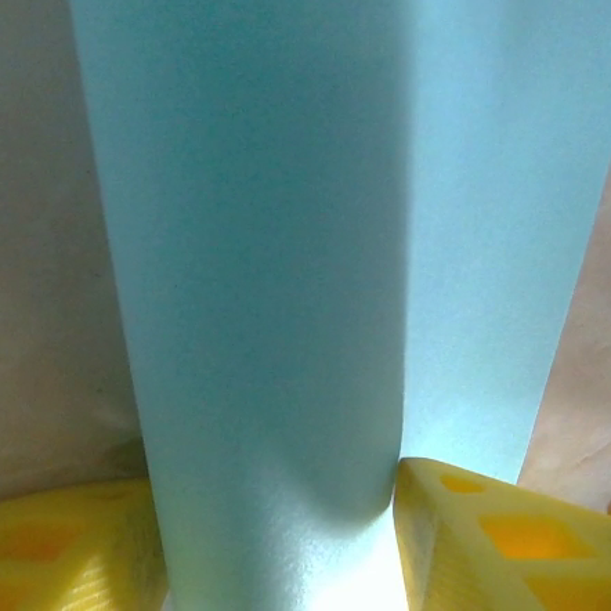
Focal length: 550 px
| hand-frame displacement to the light-blue paper sheet seen at <354, 141> | 0.8 centimeters right, then 6.0 centimeters up, then 0.9 centimeters back |
